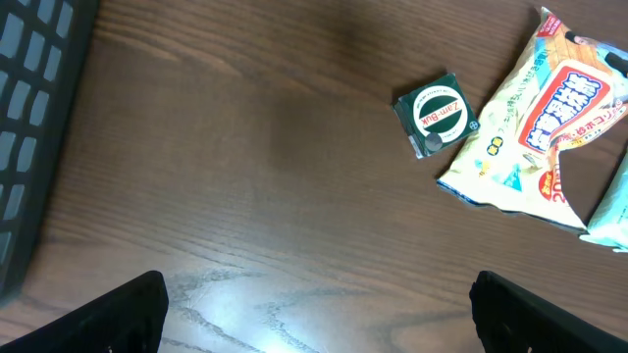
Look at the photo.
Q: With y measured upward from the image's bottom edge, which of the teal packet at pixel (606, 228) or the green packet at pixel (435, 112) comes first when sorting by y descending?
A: the green packet
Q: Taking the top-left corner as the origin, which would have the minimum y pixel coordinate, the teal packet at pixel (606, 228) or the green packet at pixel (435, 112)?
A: the green packet
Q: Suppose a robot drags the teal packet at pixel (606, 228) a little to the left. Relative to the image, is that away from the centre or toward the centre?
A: toward the centre
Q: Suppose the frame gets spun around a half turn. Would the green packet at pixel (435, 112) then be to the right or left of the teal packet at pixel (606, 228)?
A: right
